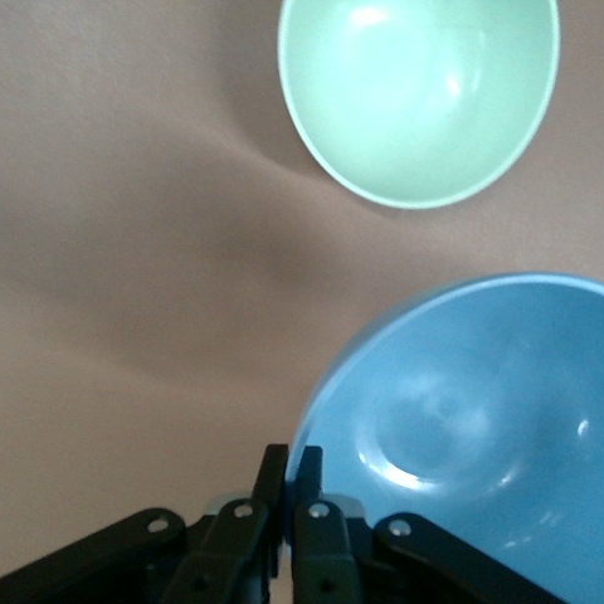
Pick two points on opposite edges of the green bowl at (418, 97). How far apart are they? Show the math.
True size ≈ 12.9 cm
Opposite edges: (287, 104), (548, 104)
Size in the image = 548 - 287 = 261 px
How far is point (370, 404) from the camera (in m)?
0.183
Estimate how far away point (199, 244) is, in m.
0.282
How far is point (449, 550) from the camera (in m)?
0.102
